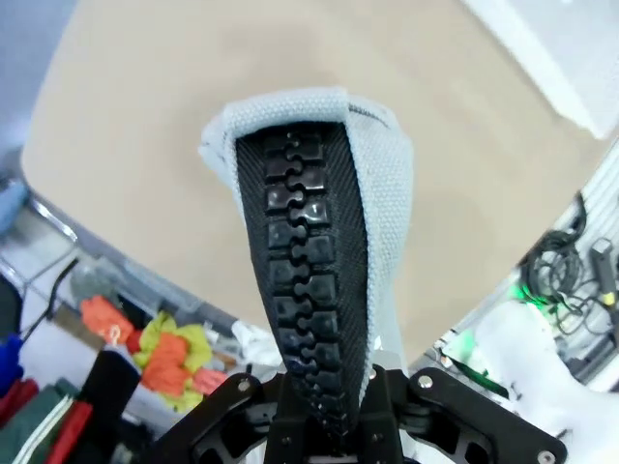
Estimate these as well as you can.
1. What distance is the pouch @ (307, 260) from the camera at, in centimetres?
7.2 centimetres
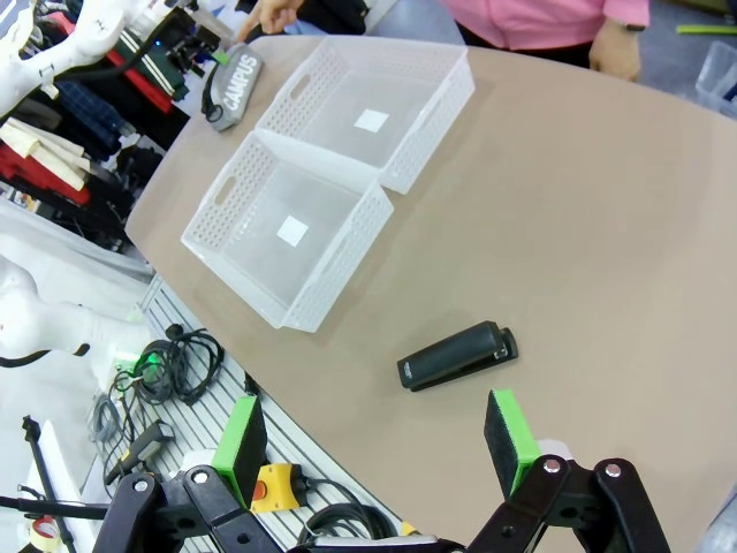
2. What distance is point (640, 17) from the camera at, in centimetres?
42.0 centimetres
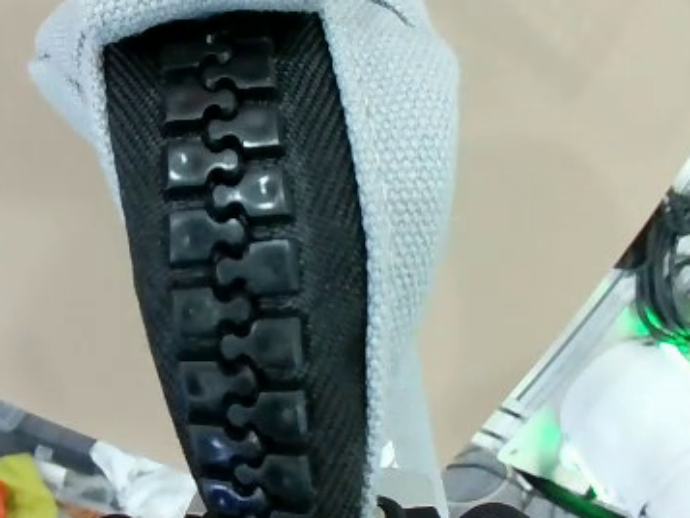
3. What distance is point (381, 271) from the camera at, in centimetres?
7.7 centimetres
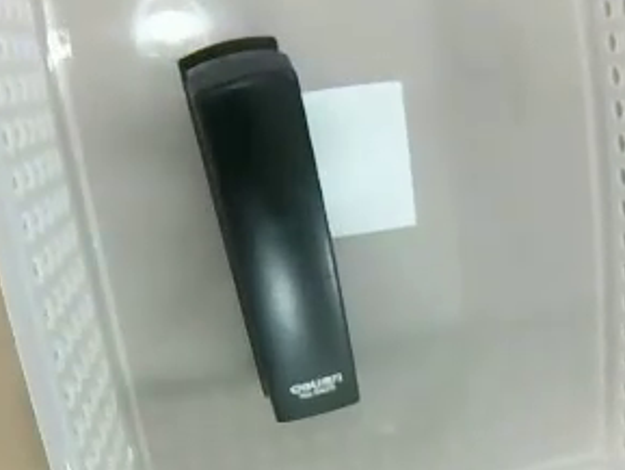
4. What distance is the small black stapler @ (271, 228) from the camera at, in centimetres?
21.9 centimetres
